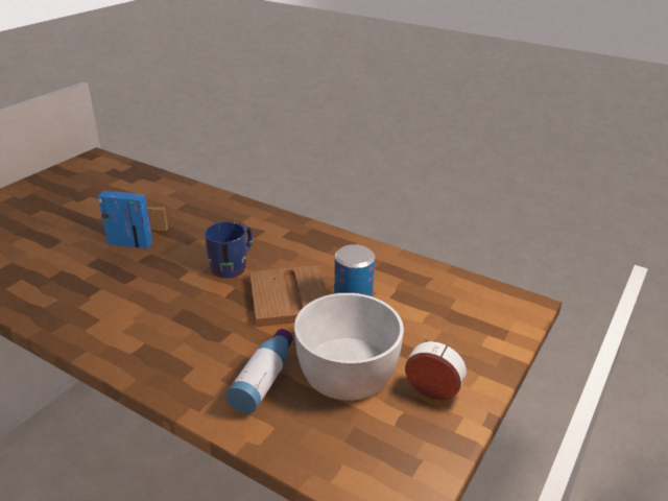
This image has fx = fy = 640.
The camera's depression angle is 33°.
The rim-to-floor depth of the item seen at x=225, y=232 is 7.8 centimetres.
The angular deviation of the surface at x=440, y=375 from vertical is 0°.
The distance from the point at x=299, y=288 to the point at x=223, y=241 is 19.1 centimetres.
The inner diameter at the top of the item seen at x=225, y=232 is 7.0 centimetres.
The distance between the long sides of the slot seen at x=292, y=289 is 2.2 centimetres.
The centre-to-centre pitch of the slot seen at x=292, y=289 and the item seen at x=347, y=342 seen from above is 20.5 centimetres.
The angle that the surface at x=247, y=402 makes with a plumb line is 0°.
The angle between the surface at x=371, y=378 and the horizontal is 83°.
